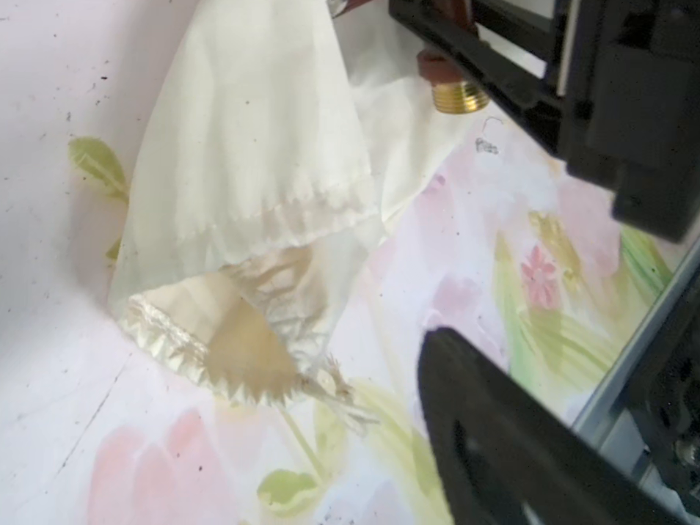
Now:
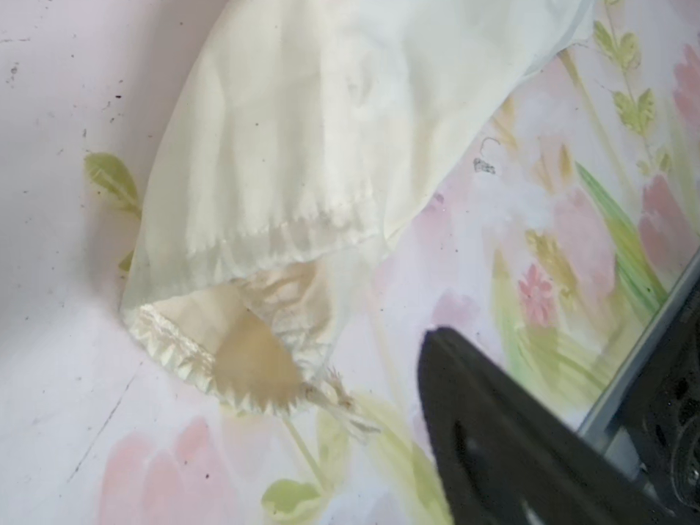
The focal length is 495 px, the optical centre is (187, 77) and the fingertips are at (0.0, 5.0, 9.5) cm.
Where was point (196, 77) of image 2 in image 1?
[183, 54]
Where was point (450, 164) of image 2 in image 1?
[450, 144]
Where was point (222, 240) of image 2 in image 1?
[213, 225]
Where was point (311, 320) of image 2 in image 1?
[307, 309]
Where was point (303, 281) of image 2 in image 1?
[298, 267]
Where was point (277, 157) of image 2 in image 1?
[269, 136]
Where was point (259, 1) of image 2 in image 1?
out of view
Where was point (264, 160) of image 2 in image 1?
[256, 140]
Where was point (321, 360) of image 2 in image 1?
[317, 350]
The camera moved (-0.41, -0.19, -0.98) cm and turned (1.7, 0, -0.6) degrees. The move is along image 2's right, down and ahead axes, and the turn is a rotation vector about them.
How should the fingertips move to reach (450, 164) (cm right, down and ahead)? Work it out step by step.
Match in image 1: (450, 144)
Lens distortion: small
With the camera's turn undone = (450, 144) rotated by (-1.7, 0, 0.6) degrees = (450, 162)
Parallax in y = 162 − 164 = -2 px, too small to triangulate
Depth by eye ≈ 21.1 cm
Right of the camera ≈ 11.3 cm
Down from the camera ≈ 3.5 cm
Offset = (right, down, depth) − fingertips = (11.3, 3.5, 21.1) − (0.0, 5.0, 9.5) = (11.3, -1.5, 11.6) cm
Would the fingertips close on that exact spot? no
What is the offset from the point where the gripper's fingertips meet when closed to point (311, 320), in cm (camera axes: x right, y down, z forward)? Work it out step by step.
Match in image 1: (307, 309)
Lens distortion: small
With the camera's turn undone = (307, 309) rotated by (-1.7, 0, 0.6) degrees = (306, 328)
Parallax in y = 328 − 320 = 8 px, too small to triangulate
Depth by eye ≈ 16.2 cm
Right of the camera ≈ 4.1 cm
Down from the camera ≈ 7.5 cm
Offset = (right, down, depth) − fingertips = (4.1, 7.5, 16.2) − (0.0, 5.0, 9.5) = (4.1, 2.5, 6.7) cm
Would the fingertips close on that exact spot? no
